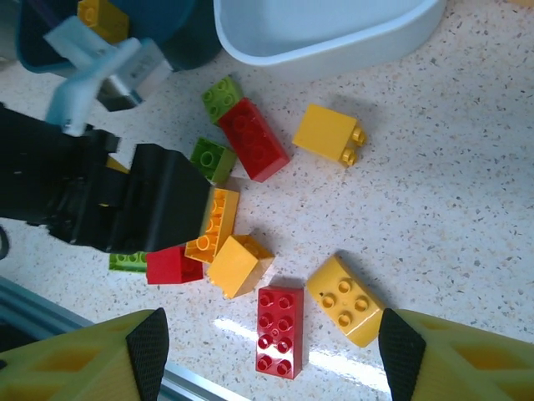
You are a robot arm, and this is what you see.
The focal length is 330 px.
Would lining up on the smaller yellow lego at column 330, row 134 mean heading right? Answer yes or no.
Yes.
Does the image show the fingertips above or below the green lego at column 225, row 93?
The fingertips appear below the green lego at column 225, row 93 in the image.
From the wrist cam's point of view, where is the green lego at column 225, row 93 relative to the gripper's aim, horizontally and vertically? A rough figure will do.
Move 4 centimetres to the left and 3 centimetres up.
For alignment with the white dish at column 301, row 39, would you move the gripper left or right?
My answer: right.
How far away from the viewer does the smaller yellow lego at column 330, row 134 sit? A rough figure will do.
The smaller yellow lego at column 330, row 134 sits about 23 centimetres away.
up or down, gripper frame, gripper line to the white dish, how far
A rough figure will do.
Around 8 centimetres up, I think.
